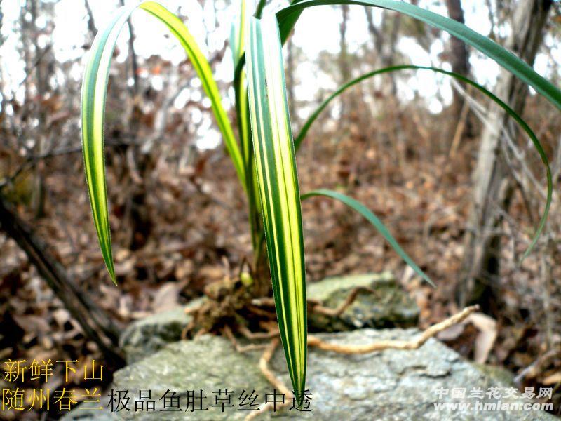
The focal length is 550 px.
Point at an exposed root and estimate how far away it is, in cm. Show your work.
Position in the image: (392, 342)
Edges: (308, 344), (477, 309)
Apparent size = √((477 − 308)² + (344 − 309)²) = 173 px
Physical size ≈ 10.1 cm
Distance from the camera = focal length × physical size / apparent size = 550 × 10.1 / 173 = 32.1 cm
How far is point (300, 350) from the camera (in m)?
0.21
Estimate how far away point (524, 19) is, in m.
0.40
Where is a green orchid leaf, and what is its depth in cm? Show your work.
Position in the image: (277, 189)
Edges: (260, 21), (299, 400)
Apparent size = √((299 − 260)² + (400 − 21)²) = 381 px
Physical size ≈ 14.9 cm
Distance from the camera = focal length × physical size / apparent size = 550 × 14.9 / 381 = 21.5 cm
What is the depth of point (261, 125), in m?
0.21
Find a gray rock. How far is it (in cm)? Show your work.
Position in the image: (364, 304)
Edges: (308, 297), (416, 305)
Apparent size = √((416 − 308)² + (305 − 297)²) = 108 px
Physical size ≈ 8.2 cm
Distance from the camera = focal length × physical size / apparent size = 550 × 8.2 / 108 = 41.8 cm
